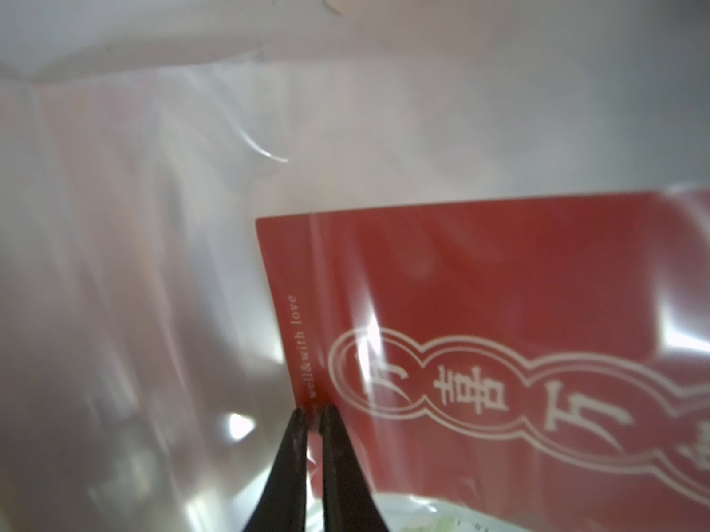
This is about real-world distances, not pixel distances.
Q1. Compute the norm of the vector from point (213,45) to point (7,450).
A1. 10.4 centimetres or so.

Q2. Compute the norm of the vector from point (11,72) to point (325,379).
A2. 10.7 centimetres or so.

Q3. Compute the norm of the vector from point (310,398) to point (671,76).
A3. 41.5 centimetres or so.

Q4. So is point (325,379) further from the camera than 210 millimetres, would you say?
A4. No.

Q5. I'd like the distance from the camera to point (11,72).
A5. I'd say 5.2 centimetres.

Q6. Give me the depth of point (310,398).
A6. Estimated at 10.1 centimetres.

